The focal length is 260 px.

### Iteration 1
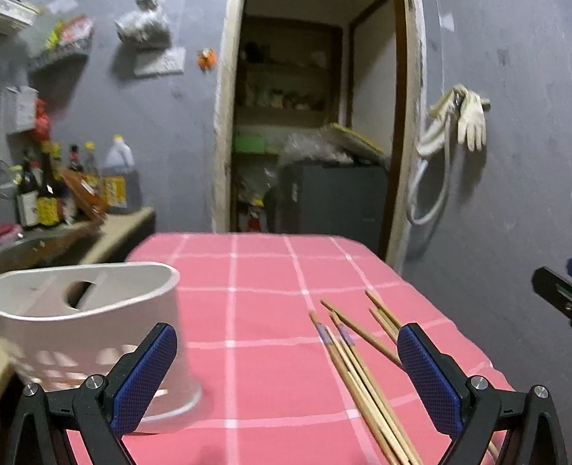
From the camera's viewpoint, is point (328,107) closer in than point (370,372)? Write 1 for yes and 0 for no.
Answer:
0
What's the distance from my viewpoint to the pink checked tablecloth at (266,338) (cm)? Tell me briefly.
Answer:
27.7cm or so.
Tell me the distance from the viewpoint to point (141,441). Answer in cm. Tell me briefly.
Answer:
Estimated at 13.4cm.
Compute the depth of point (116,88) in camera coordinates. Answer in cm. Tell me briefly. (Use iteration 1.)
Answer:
That's 65.4cm.

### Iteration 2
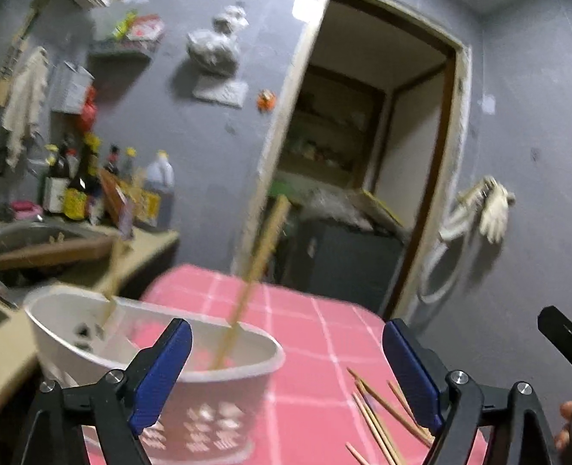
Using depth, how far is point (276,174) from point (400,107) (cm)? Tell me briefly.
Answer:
Best guess: 115.6cm.
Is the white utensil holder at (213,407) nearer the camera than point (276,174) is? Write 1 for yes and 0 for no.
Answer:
1

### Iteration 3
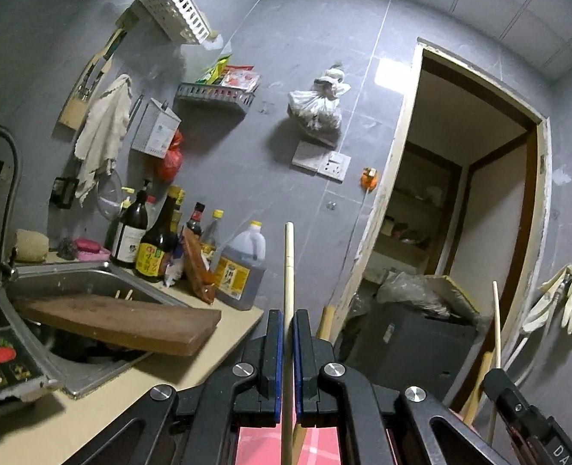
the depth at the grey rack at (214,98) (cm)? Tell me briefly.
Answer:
I'd estimate 75.5cm.
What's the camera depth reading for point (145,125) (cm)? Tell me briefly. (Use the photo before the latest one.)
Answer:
Maybe 76.1cm.
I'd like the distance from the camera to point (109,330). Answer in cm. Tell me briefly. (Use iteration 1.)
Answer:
That's 11.8cm.
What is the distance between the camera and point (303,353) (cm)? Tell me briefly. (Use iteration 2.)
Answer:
I'd say 36.4cm.
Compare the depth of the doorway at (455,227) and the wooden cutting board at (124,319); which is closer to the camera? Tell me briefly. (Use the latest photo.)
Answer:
It's the wooden cutting board.
